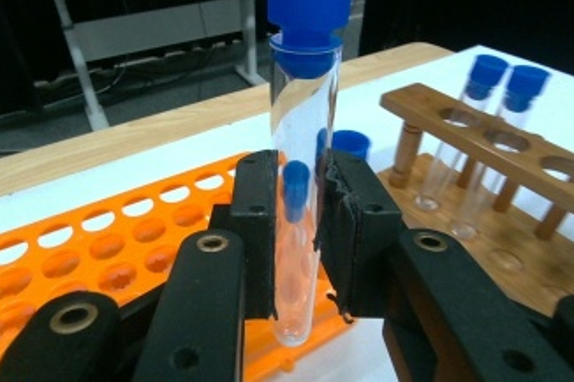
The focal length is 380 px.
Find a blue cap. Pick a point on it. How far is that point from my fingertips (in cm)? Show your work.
Where the fingertips would meet: pixel (294, 196), depth ≈ 11.4 cm
Blue cap: pixel (527, 80), depth ≈ 18.2 cm
Forward = object depth − fingertip depth = 18.2 − 11.4 = 6.8 cm
Right of the fingertips ≈ 11.7 cm
Down from the fingertips ≈ -5.1 cm
Straight-line distance = √(forward² + right² + down²) = √(6.8² + 11.7² + (-5.1)²) = 14.5 cm
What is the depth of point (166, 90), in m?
1.86
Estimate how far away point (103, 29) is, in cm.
150.8
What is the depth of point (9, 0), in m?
1.70
